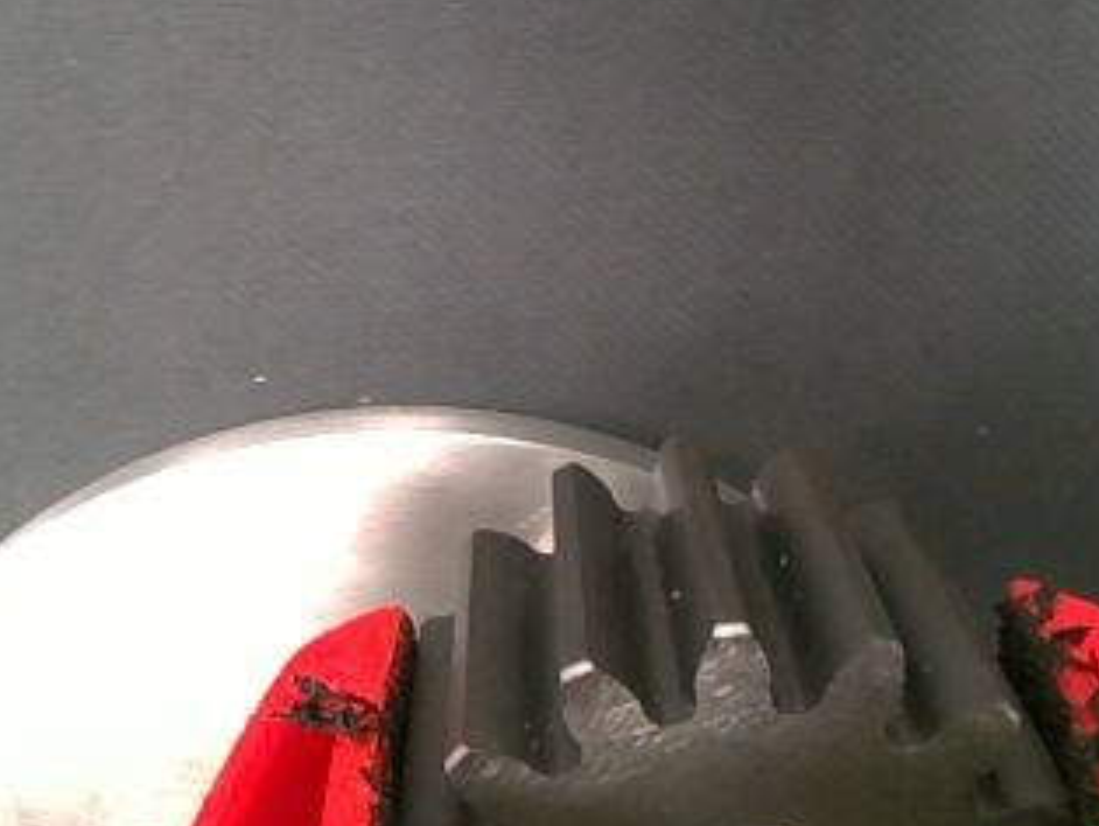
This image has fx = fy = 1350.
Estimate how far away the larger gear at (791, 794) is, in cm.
7.8
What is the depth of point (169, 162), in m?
0.14
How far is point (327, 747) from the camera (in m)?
0.08
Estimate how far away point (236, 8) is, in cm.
13.3
